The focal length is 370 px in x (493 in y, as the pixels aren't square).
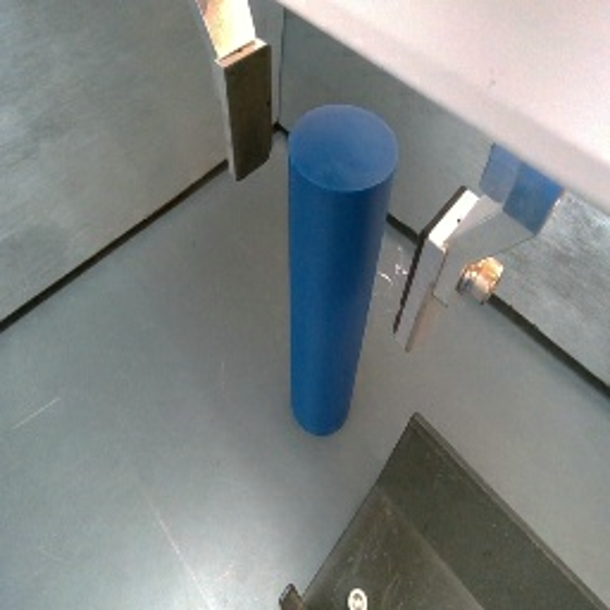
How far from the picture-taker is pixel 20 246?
279 millimetres

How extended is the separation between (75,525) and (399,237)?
0.932 ft

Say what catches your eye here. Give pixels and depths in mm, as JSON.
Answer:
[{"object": "tall blue cylinder peg", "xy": [339, 263], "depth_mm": 152}]

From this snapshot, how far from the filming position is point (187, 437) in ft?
0.79

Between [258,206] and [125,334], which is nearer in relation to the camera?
[125,334]

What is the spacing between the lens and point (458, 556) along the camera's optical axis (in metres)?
0.20

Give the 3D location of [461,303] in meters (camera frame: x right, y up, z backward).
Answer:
(0.129, 0.002, -0.293)

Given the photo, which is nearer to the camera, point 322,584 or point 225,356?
point 322,584

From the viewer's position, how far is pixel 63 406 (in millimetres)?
251

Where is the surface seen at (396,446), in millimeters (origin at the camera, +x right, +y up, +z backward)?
(57, -60, -215)

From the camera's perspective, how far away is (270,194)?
35.2 centimetres

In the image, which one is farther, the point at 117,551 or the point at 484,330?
the point at 484,330

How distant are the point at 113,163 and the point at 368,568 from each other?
0.30m

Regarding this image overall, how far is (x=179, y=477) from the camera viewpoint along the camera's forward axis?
0.753ft

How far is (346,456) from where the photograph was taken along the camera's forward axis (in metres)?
0.24

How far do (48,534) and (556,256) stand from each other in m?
0.36

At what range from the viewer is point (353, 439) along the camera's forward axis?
0.24m

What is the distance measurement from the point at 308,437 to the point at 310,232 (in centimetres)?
12.8
